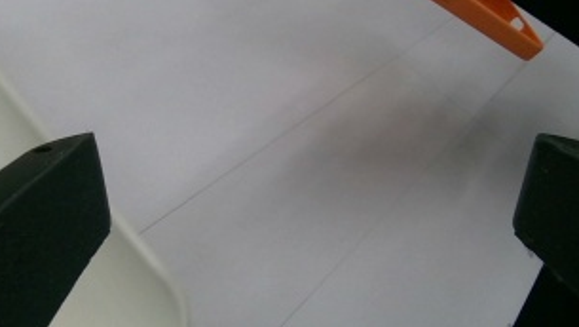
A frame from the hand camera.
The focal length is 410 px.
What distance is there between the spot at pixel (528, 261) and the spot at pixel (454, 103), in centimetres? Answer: 15.3 centimetres
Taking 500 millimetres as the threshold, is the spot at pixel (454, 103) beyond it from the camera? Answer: nope
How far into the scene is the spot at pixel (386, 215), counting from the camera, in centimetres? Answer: 28.9 centimetres
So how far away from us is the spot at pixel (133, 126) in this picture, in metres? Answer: 0.270 metres
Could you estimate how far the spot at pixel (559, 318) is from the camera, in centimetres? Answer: 29.2 centimetres
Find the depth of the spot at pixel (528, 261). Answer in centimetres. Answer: 30.2 centimetres
